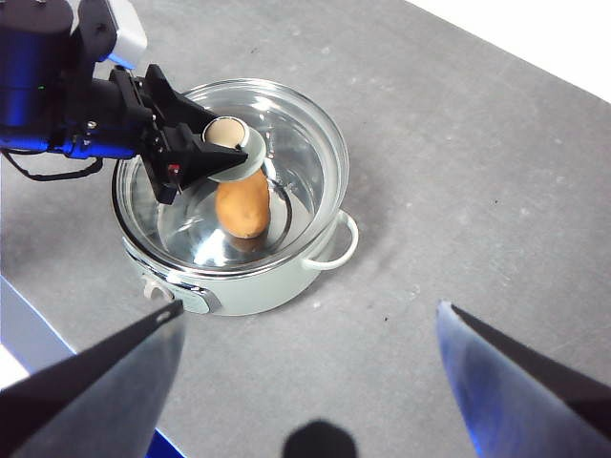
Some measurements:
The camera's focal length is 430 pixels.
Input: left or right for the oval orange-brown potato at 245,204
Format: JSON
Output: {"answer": "left"}
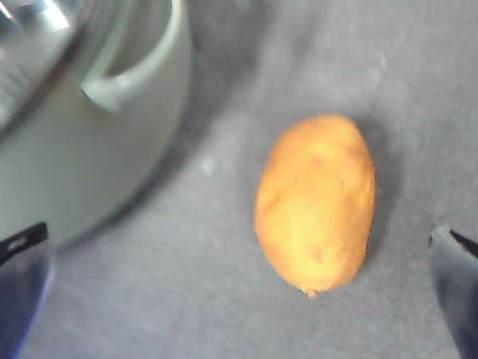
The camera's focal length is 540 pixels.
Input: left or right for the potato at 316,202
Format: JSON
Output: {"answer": "right"}
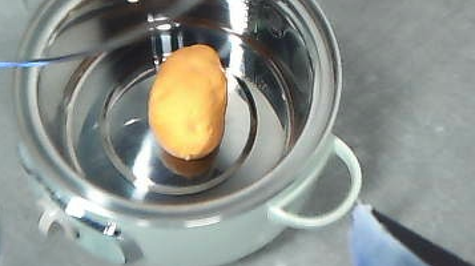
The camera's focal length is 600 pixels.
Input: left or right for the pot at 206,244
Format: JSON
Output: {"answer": "right"}
